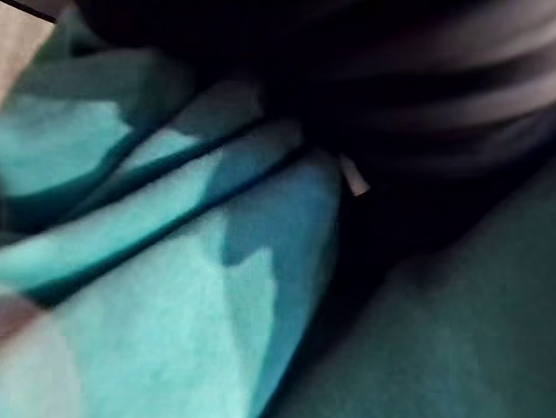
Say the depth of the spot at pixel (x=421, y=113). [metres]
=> 0.076 m.
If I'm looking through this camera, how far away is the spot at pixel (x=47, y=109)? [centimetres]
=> 6.9 cm.
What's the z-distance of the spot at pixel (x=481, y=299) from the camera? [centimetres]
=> 5.7 cm.
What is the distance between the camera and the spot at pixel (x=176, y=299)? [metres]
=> 0.057 m.
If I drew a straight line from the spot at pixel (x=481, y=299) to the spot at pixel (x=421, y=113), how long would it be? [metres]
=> 0.051 m.
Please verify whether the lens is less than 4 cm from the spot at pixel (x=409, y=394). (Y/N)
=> N.
